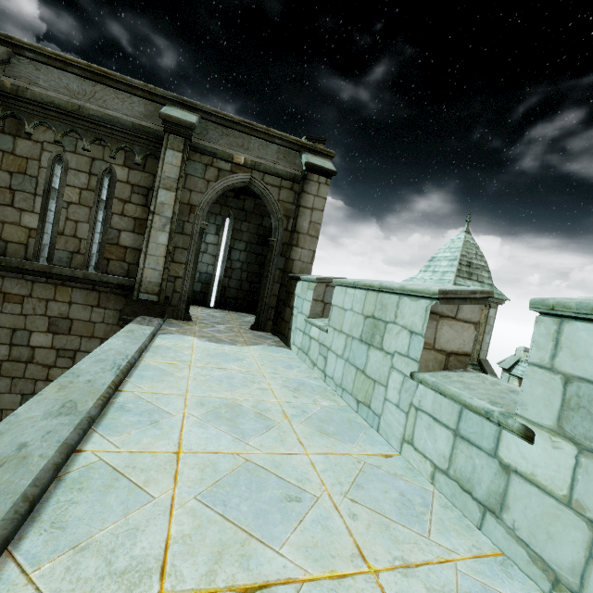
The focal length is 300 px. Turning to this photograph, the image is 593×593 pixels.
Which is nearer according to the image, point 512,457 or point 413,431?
point 512,457

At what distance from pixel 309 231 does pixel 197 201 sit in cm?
291

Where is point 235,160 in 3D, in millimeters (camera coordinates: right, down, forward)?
(-1518, -3394, 7414)

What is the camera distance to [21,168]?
641 cm

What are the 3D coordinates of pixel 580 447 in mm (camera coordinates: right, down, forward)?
(1570, 838, 1640)

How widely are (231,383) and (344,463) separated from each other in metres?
1.88

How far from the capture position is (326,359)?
483 cm

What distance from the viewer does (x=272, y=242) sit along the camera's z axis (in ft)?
26.2

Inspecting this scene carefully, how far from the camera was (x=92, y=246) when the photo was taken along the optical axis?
22.9ft

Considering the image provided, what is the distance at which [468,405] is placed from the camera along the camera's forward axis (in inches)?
90.4

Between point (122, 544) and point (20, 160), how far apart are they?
8207 millimetres

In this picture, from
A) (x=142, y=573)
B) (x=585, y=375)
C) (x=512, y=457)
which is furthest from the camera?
(x=512, y=457)

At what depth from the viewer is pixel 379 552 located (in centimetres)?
173

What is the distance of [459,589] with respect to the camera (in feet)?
5.23

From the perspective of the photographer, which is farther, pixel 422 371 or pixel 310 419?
pixel 310 419

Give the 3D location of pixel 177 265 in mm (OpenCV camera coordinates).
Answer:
(-2936, -766, 7312)

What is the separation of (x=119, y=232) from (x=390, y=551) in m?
7.77

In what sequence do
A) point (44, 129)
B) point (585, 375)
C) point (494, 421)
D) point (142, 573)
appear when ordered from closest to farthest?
point (142, 573), point (585, 375), point (494, 421), point (44, 129)

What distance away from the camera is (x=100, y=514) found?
1.62 m

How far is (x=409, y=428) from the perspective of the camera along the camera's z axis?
9.36 feet

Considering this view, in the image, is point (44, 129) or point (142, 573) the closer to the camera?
point (142, 573)

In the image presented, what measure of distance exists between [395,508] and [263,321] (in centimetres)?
616

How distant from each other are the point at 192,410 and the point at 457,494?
2423 mm
